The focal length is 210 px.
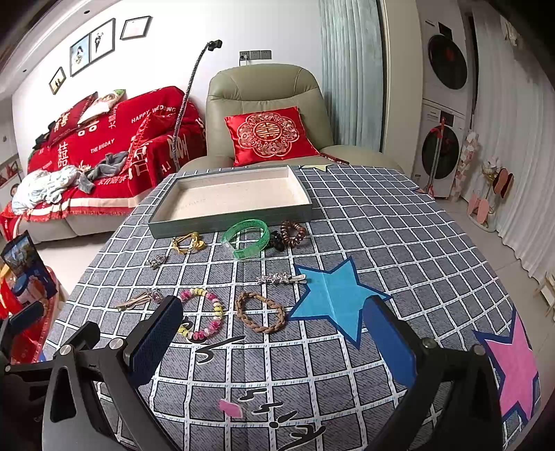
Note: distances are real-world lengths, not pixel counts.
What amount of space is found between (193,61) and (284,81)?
0.88 metres

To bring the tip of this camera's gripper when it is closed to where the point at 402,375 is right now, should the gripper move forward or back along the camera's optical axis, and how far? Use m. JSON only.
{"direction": "back", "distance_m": 0.072}

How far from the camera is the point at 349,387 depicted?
154 mm

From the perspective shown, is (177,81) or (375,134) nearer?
(375,134)

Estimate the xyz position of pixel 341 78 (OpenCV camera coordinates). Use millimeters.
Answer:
(447, -1019, 1048)

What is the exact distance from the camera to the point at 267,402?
151mm

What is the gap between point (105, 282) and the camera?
0.27m

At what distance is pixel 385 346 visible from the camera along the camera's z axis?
2.97 inches

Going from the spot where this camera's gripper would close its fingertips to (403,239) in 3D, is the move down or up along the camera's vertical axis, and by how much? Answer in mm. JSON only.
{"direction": "up", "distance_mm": 32}

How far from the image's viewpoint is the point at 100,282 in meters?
0.27

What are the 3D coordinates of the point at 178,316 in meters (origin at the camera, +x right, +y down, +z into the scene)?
(-0.049, 0.042, 0.099)

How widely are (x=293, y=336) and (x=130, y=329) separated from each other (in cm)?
20.0

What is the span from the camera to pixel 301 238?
0.31 m

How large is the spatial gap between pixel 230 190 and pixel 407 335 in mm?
468

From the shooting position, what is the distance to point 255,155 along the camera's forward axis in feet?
3.11

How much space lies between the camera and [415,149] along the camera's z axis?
103.9 cm

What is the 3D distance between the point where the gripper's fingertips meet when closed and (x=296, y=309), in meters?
0.12

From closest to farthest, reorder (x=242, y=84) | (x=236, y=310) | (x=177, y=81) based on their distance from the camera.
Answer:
(x=236, y=310), (x=242, y=84), (x=177, y=81)

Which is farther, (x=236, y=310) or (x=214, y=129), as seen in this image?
(x=214, y=129)

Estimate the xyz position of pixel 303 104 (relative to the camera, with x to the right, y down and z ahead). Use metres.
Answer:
(0.193, -0.814, 1.121)

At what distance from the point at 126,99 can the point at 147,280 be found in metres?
2.05

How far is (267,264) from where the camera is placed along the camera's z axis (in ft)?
0.97

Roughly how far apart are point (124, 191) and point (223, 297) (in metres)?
1.07

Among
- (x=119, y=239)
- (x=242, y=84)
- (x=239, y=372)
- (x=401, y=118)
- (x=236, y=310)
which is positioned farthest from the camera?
(x=242, y=84)

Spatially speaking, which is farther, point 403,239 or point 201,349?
point 403,239

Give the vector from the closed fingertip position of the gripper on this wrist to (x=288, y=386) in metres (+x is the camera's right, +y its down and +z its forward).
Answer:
(0.014, 0.102, 0.033)

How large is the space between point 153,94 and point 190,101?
0.34 m
